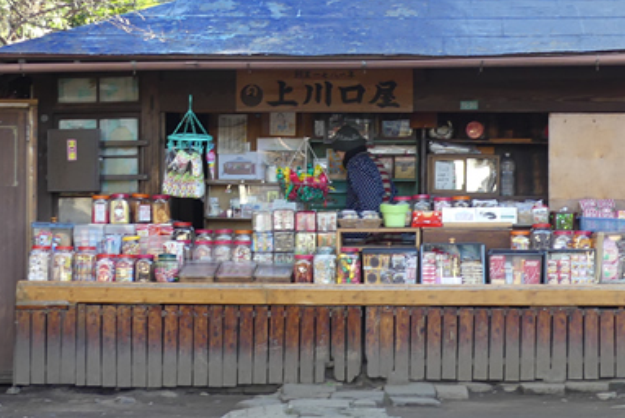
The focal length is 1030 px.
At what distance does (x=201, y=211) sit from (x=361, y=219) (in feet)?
7.12

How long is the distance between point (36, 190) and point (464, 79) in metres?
4.23

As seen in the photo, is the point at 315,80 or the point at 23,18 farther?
the point at 23,18

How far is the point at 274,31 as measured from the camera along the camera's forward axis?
9.39m

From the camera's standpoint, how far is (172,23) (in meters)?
9.72

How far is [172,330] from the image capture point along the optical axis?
375 inches

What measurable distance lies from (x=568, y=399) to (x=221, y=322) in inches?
125

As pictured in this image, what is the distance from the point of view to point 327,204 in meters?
10.7

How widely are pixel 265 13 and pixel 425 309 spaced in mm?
3179

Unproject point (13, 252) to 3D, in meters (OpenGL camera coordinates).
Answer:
(-2.85, -0.41, -10.01)

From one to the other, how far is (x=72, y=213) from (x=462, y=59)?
13.4ft

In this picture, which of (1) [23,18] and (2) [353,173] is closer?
(2) [353,173]

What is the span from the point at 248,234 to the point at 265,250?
232mm

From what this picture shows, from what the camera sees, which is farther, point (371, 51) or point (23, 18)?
point (23, 18)

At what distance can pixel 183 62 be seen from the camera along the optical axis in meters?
8.99

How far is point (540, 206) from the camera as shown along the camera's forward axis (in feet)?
31.5

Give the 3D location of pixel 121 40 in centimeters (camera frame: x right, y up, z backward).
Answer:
(-174, 155, -941)

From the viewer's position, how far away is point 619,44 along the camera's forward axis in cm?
881

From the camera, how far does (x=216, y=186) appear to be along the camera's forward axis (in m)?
10.6

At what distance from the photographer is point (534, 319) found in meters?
9.27

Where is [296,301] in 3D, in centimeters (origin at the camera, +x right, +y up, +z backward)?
(-14, -83, -936)
